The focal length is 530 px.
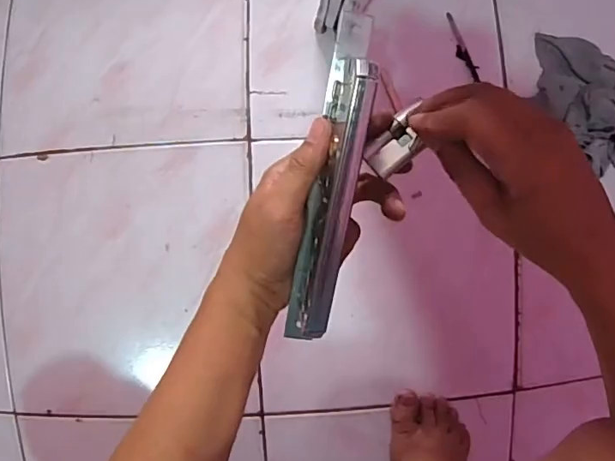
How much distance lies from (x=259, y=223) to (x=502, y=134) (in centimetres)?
16.0

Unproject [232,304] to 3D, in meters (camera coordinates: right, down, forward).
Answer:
(-0.051, 0.050, 0.354)

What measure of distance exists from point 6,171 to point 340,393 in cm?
46.0

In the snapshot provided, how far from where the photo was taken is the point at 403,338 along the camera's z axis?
0.58 metres

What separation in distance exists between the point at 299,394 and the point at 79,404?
25.7cm

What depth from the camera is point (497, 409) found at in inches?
22.74

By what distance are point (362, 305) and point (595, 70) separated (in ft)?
1.35

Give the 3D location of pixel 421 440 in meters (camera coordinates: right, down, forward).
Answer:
(0.127, 0.233, 0.544)

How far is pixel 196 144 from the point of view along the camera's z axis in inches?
22.06

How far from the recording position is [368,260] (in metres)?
0.58

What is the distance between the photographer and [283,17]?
0.57m

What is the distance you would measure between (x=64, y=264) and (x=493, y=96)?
1.550 ft

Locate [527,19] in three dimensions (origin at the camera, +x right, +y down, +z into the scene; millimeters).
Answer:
(277, -272, 592)

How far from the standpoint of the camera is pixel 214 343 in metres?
0.35

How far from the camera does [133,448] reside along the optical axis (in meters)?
0.32

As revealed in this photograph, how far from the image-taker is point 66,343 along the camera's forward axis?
540 millimetres

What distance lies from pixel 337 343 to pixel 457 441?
18.0 cm

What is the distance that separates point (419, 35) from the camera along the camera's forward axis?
575mm
